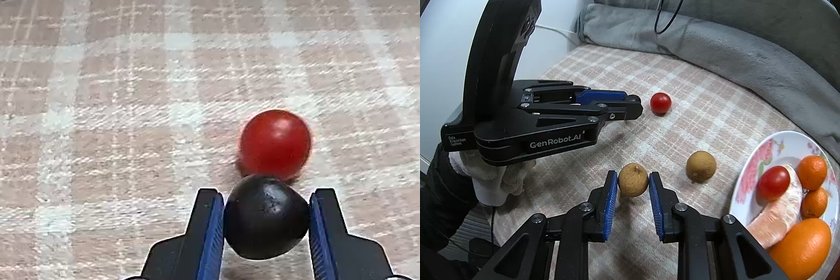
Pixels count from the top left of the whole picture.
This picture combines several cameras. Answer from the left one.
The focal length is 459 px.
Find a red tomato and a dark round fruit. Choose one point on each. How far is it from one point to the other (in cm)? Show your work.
Red tomato: at (274, 143), depth ≈ 15.3 cm
Dark round fruit: at (265, 217), depth ≈ 11.7 cm
Gap across the image ≈ 1.6 cm
Depth gap = 15.3 − 11.7 = 3.6 cm
Straight-line distance = √(gap across the image² + depth gap²) = √(1.6² + 3.6²) = 3.9 cm
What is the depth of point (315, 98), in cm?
19.6
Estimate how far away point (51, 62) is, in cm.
17.7
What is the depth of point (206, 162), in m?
0.17
